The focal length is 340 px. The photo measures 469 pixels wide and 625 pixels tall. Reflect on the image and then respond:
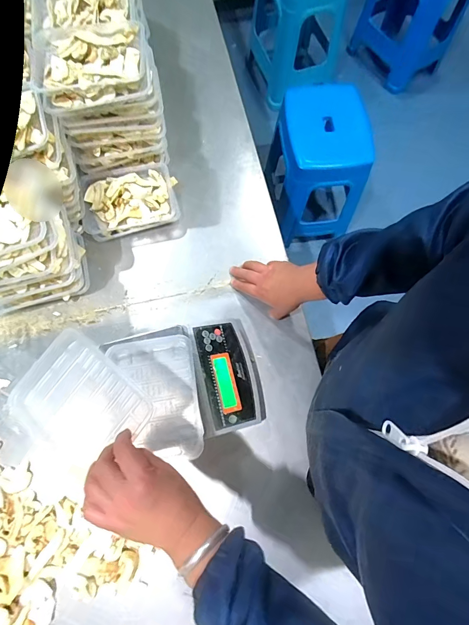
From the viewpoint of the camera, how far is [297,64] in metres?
1.840

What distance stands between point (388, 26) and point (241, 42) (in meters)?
0.743

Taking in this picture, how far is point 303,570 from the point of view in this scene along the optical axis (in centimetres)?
52.4

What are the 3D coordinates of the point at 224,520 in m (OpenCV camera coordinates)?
(-0.015, 0.337, 0.549)

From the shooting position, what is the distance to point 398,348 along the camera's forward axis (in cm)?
23.2

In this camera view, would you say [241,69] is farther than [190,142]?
Yes

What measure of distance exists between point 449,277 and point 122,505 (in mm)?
364

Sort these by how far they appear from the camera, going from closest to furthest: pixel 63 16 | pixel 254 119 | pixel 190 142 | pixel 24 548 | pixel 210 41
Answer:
pixel 24 548 < pixel 63 16 < pixel 190 142 < pixel 210 41 < pixel 254 119

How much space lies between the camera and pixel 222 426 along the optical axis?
53.7 centimetres

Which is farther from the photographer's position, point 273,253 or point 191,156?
point 191,156

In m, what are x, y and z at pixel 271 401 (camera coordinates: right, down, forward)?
(0.066, 0.160, 0.609)

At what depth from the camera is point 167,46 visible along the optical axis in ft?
2.830

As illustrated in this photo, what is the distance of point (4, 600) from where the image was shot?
49.2 centimetres

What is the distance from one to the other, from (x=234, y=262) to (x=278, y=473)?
1.310 ft

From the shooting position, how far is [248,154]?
763 millimetres

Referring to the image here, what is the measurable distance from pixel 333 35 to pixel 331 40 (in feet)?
0.089

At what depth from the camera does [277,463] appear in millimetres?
584

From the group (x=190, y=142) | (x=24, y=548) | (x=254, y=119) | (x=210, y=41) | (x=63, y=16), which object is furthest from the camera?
(x=254, y=119)

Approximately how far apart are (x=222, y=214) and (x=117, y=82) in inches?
11.16

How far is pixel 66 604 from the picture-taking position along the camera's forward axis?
0.534 m

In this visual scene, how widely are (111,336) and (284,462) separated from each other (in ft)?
1.291

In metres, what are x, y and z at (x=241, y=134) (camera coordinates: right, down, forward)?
(0.017, -0.410, 0.783)

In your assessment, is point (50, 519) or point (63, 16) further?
point (63, 16)
